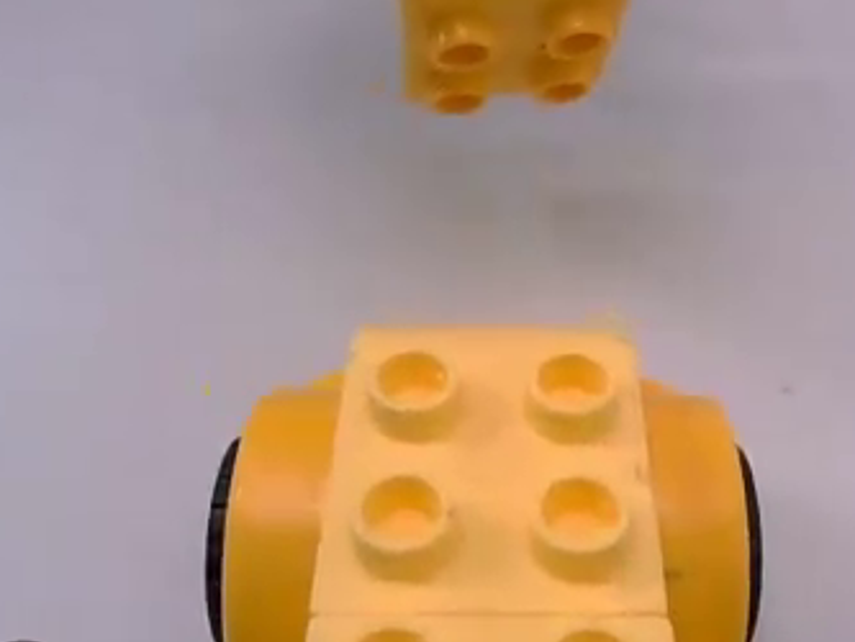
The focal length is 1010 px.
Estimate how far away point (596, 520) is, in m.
0.095
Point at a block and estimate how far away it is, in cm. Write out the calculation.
Position in the image: (483, 491)
Edges: (329, 472), (648, 472)
Apparent size = 648 - 329 = 319 px
Real size: about 3.1 cm
Distance from the camera = focal length * real size / apparent size = 1010 * 3.1 / 319 = 9.8 cm
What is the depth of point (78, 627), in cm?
12.7
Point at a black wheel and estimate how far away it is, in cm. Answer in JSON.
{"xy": [227, 466], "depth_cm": 11.2}
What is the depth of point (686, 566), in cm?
10.5
